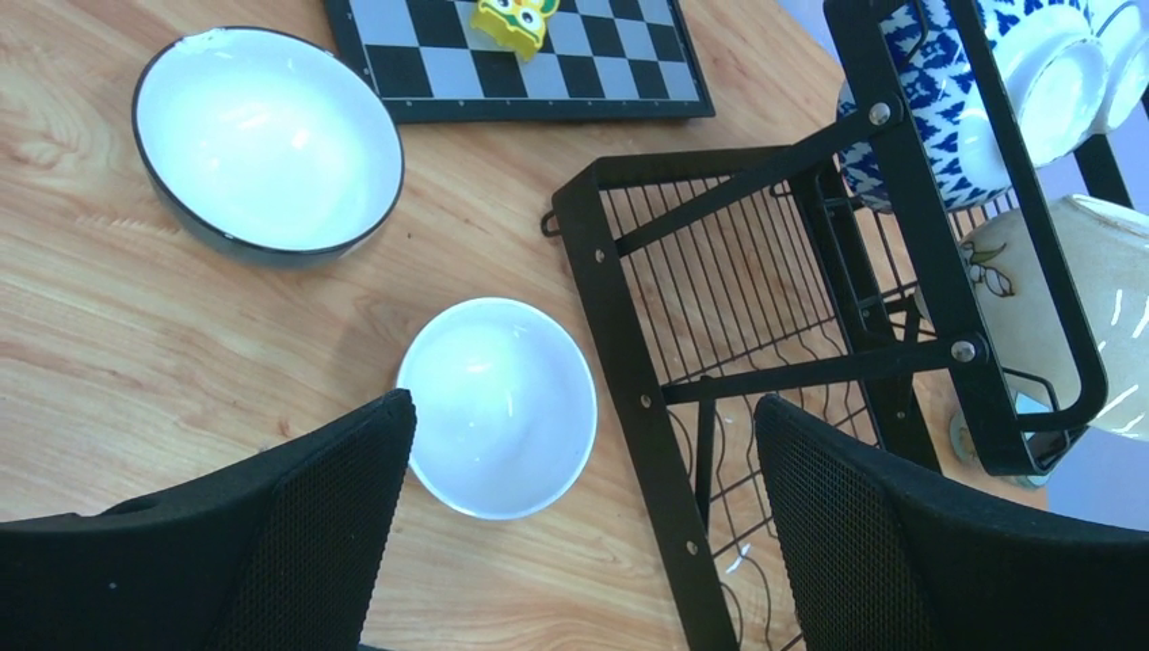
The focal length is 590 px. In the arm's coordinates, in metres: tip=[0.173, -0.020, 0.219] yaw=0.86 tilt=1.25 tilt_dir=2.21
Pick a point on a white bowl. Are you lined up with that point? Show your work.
White bowl: pixel (496, 380)
Spot straight below the gripper: (373, 460)
Gap right in the picture ≈ 0.062 m
Gap up in the picture ≈ 0.051 m
Picture right, in the arm's axes = (cos(yaw), sin(yaw)) = (cos(0.86), sin(0.86)) = (0.652, 0.758)
Picture up, in the arm's axes = (-sin(yaw), cos(yaw)) = (-0.758, 0.652)
Move = gap right × picture right + gap up × picture up = 0.062 × (0.652, 0.758) + 0.051 × (-0.758, 0.652) = (0.002, 0.080) m
Target = tip + move = (0.173, -0.020) + (0.002, 0.080) = (0.175, 0.060) m
Length of the move = √(0.002² + 0.080²) = 0.080 m
Lined up (within 0.02 m)? 0.080 ≥ 0.02, so no
